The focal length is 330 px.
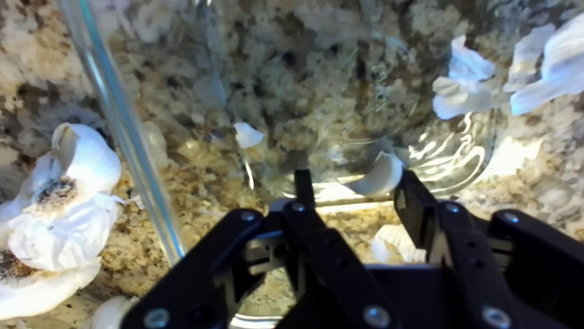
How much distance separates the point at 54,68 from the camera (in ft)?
0.514

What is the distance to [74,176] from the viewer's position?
0.149 m

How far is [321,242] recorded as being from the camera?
0.097m

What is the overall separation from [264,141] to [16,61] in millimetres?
121

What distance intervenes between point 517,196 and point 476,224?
0.076 meters

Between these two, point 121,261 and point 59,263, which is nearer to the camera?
point 59,263

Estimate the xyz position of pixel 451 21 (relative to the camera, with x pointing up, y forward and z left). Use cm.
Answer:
(6.0, 13.9, -6.5)

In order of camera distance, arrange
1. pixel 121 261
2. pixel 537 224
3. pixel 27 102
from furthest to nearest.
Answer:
pixel 121 261 > pixel 27 102 > pixel 537 224

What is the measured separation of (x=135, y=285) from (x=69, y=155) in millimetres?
113

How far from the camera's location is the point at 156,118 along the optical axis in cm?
16.6

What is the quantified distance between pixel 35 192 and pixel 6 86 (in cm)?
5.8

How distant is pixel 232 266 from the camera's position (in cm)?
9.8

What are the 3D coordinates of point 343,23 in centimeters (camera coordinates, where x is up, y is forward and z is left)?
(6.0, 14.1, -2.1)

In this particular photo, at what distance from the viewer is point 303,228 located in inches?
4.24

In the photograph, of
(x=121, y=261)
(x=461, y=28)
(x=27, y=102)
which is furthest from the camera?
(x=121, y=261)

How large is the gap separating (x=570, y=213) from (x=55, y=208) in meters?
0.258

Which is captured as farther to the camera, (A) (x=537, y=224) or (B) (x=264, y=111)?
(B) (x=264, y=111)

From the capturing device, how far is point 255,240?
0.113 m

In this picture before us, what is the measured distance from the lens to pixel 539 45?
141 mm

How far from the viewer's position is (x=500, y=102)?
0.502ft

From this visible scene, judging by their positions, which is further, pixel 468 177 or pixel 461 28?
pixel 468 177

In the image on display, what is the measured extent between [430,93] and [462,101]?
1.5 centimetres

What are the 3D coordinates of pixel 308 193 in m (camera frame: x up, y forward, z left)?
(-0.012, 0.139, -0.006)
